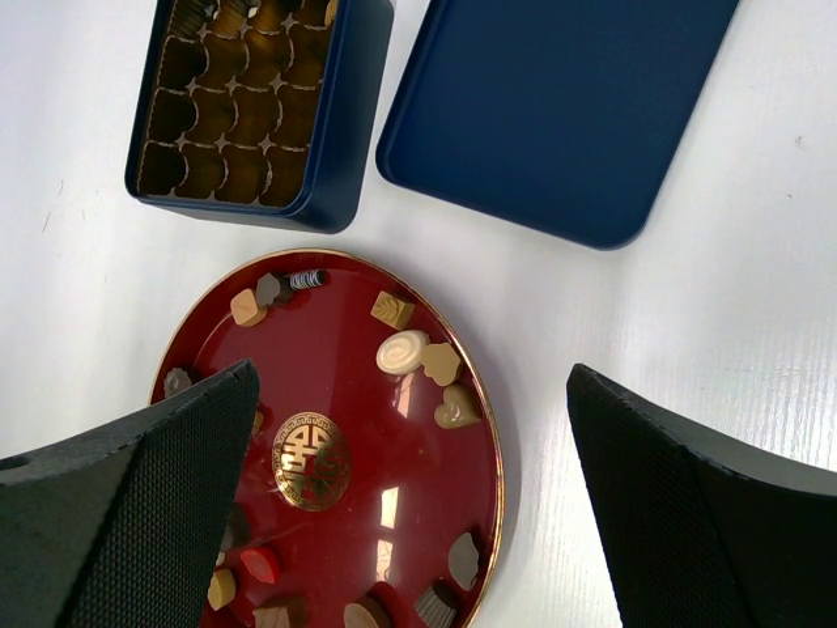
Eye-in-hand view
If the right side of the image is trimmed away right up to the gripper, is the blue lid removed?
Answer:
yes
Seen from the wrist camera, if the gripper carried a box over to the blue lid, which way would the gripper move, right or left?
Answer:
right
